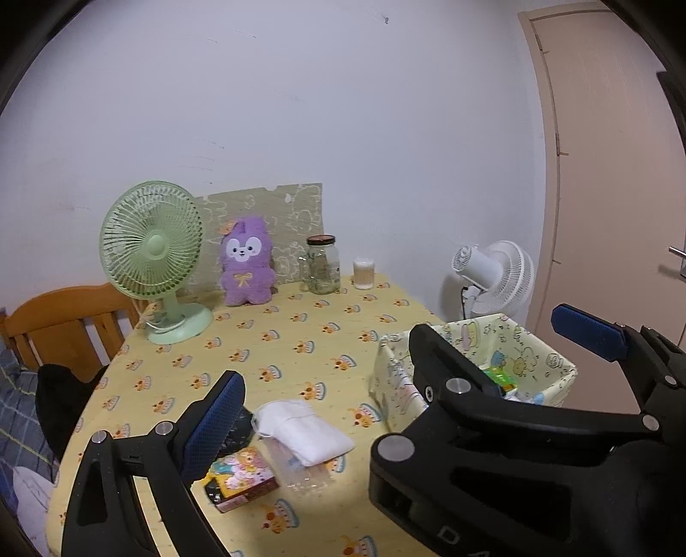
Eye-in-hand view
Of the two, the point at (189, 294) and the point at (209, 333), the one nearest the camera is the point at (209, 333).
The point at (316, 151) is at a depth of 63.1 cm.
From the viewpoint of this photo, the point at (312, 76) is 53.3 cm away.
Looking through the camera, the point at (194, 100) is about 45.9 cm away.
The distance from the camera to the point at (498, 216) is 89.5 cm.
